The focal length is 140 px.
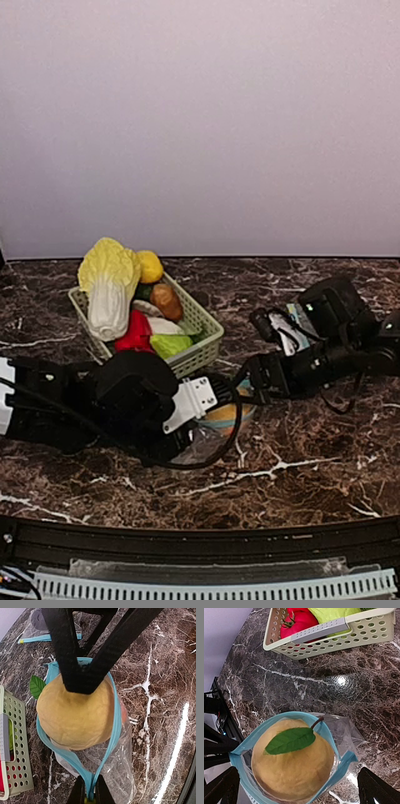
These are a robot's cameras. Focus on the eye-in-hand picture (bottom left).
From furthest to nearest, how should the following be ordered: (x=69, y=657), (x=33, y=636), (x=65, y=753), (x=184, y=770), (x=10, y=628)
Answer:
(x=10, y=628), (x=33, y=636), (x=184, y=770), (x=65, y=753), (x=69, y=657)

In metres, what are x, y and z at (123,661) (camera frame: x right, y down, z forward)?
(0.052, -0.088, 0.265)

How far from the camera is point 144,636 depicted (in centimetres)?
27.2

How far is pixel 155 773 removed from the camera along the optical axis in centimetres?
18.9

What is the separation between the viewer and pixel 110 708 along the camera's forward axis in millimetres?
101

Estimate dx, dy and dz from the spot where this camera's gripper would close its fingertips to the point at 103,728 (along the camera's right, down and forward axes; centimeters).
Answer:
(0.9, -3.7, 1.1)

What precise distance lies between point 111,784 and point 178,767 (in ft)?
0.35

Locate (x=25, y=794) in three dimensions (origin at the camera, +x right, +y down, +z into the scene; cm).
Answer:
(-14.7, 18.7, 22.5)

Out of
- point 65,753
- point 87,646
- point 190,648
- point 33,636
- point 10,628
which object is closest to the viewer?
point 65,753

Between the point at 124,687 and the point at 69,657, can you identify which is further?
the point at 124,687

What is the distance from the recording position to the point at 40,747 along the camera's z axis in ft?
0.82

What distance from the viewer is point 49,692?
0.10 metres

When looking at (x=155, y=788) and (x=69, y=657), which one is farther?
(x=155, y=788)

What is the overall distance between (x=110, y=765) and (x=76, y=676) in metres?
0.16

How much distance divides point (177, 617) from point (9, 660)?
50.6 centimetres

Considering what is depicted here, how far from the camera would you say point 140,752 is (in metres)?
0.20

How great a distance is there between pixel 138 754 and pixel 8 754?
206 mm

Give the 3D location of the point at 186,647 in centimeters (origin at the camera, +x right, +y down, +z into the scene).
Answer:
(18.8, -12.2, 23.9)

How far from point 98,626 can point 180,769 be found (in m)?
0.23

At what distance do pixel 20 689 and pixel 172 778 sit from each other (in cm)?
37.7

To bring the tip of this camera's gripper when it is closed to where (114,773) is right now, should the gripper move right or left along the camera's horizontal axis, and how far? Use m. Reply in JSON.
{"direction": "right", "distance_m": 0.031}

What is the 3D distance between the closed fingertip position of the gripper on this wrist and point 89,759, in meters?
0.13

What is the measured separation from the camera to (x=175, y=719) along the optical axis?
0.21m

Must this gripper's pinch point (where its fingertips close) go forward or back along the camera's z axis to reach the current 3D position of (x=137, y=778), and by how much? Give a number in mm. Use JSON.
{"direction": "forward", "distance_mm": 101}

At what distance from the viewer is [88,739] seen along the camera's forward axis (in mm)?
103

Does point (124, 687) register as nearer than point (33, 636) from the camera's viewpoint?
Yes

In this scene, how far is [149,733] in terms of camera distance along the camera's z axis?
0.21 m
